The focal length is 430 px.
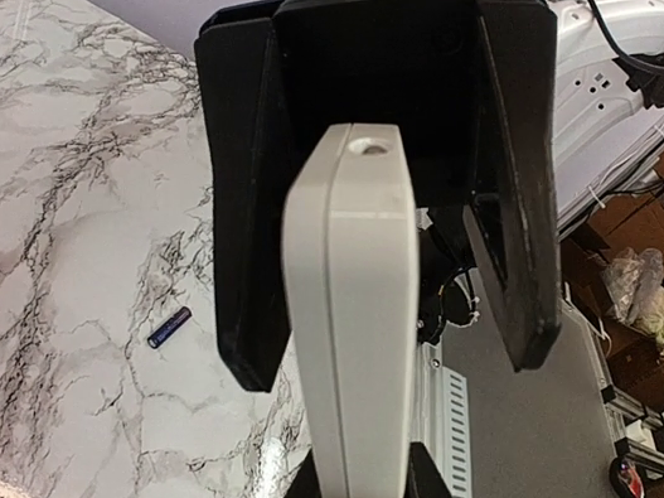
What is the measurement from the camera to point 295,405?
324mm

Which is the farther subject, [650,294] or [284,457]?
[650,294]

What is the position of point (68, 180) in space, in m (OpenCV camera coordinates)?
(-0.234, -0.058, 0.325)

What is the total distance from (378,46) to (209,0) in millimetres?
576

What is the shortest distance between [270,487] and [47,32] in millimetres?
569

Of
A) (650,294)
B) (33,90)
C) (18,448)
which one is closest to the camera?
(18,448)

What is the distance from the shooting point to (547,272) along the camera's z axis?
5.9 centimetres

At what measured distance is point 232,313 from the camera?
2.51 inches

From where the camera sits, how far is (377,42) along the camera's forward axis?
0.094 m

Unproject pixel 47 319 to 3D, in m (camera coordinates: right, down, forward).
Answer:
(-0.199, 0.049, 0.249)

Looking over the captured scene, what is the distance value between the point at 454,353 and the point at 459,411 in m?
0.077

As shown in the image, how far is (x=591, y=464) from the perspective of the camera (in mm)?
483

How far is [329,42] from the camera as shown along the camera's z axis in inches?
3.73

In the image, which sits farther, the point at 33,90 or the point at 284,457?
the point at 33,90

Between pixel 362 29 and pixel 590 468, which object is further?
pixel 590 468

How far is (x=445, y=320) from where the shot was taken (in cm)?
49.8

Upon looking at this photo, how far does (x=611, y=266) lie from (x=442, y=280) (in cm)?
168.0

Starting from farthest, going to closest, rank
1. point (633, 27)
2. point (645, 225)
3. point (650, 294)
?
1. point (645, 225)
2. point (650, 294)
3. point (633, 27)

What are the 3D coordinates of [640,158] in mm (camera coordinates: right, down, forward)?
(498, -146, 552)

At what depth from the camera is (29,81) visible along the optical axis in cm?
35.7

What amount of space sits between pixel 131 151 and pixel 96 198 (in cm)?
7.7

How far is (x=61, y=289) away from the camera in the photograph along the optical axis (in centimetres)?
26.9

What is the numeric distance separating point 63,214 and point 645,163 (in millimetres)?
782
